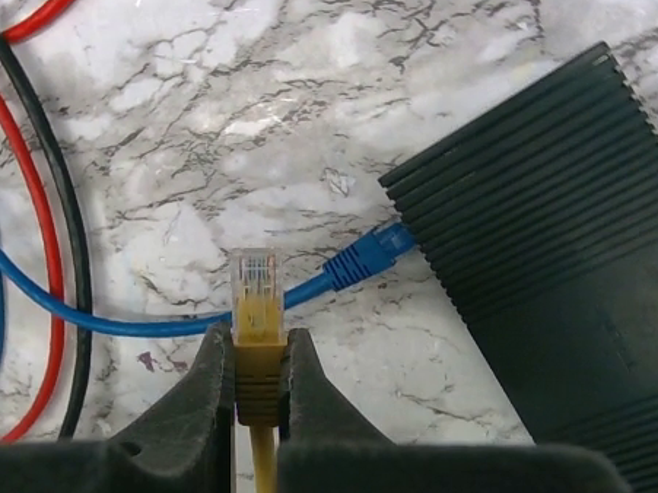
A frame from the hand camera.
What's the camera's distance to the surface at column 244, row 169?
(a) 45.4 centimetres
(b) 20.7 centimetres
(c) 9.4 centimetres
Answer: (b) 20.7 centimetres
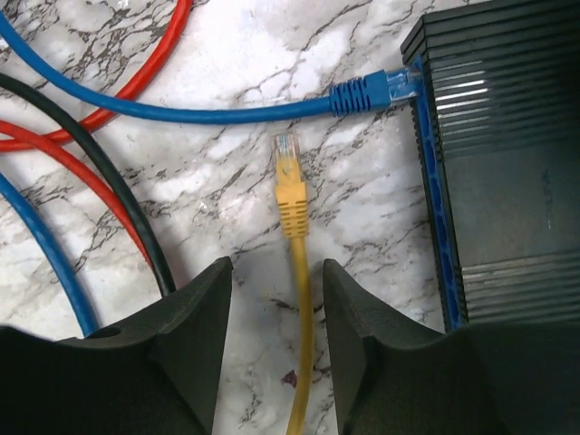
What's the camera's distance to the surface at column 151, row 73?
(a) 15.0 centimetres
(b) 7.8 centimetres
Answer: (a) 15.0 centimetres
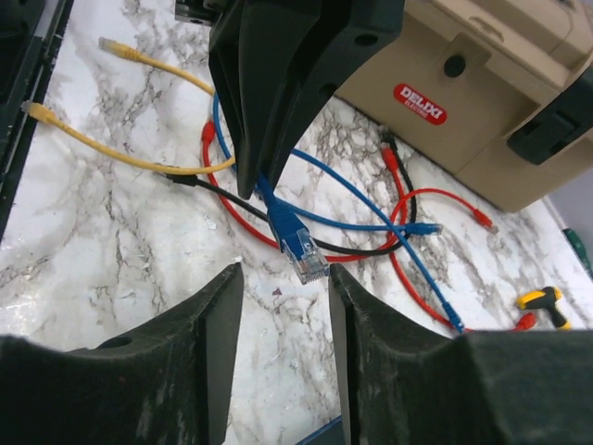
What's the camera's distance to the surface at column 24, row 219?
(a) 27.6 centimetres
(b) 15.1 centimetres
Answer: (a) 27.6 centimetres
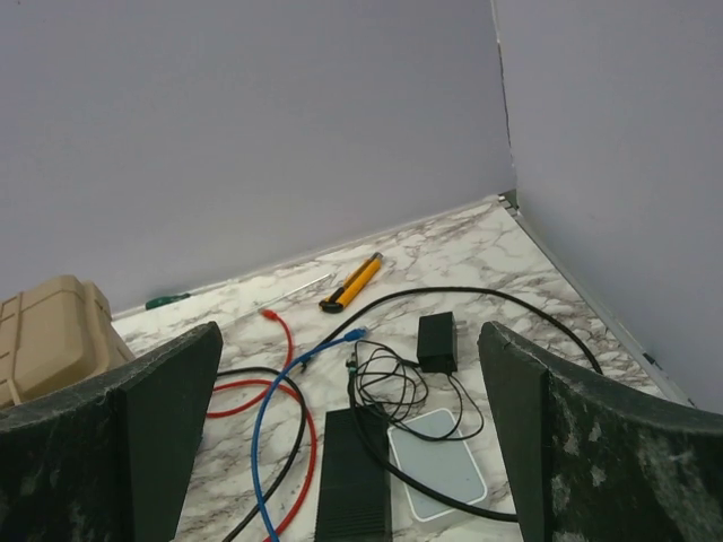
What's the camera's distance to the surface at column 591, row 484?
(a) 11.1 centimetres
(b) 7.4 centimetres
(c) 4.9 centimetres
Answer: (b) 7.4 centimetres
